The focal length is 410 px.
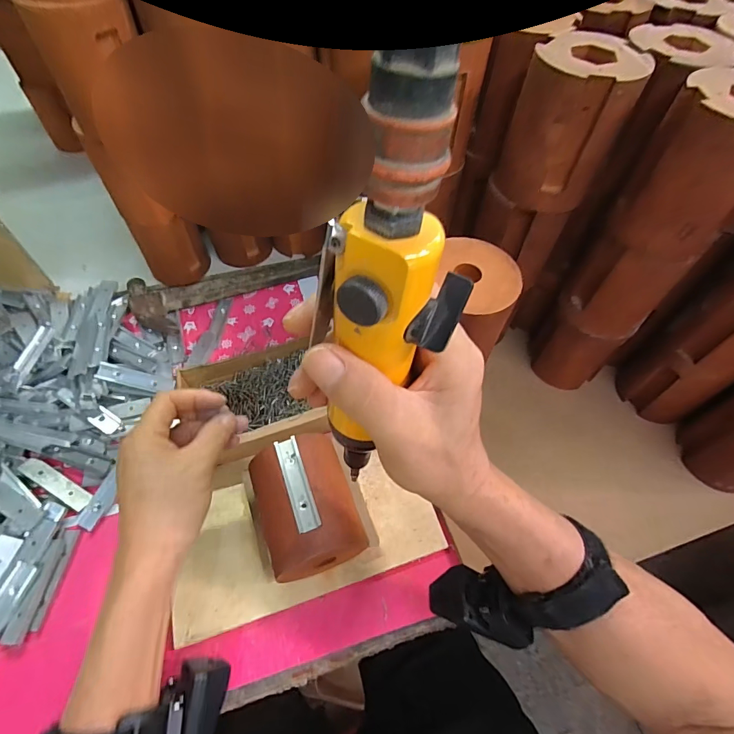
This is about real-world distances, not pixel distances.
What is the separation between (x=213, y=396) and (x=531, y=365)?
0.370 m

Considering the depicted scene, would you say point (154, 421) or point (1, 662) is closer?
point (154, 421)

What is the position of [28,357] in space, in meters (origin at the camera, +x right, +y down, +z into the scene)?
(-0.368, -0.010, 0.449)

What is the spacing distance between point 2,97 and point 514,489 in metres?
1.114

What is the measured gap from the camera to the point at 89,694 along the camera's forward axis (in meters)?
0.227

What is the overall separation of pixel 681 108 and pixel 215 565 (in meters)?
0.497

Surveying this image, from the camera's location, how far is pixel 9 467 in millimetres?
400

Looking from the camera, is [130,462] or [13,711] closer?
[130,462]

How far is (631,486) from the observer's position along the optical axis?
0.430 meters

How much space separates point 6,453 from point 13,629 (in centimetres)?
16.2

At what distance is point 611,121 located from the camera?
287 mm

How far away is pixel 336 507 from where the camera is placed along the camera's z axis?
1.097 feet

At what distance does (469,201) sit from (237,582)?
0.428 m

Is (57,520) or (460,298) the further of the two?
(57,520)

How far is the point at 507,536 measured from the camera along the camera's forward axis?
226mm

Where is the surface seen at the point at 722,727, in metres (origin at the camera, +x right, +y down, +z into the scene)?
(0.186, 0.189, 0.216)

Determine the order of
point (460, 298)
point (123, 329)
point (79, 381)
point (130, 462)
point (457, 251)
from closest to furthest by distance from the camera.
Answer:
point (460, 298) < point (130, 462) < point (457, 251) < point (79, 381) < point (123, 329)

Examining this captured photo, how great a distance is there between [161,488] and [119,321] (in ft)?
1.036

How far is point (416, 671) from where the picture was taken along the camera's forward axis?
471 mm

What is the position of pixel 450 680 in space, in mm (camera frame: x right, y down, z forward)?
(95, 355, 468)

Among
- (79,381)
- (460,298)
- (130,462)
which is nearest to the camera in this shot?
(460,298)

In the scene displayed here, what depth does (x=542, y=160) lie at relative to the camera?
1.023ft

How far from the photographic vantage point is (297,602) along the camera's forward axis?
0.360m
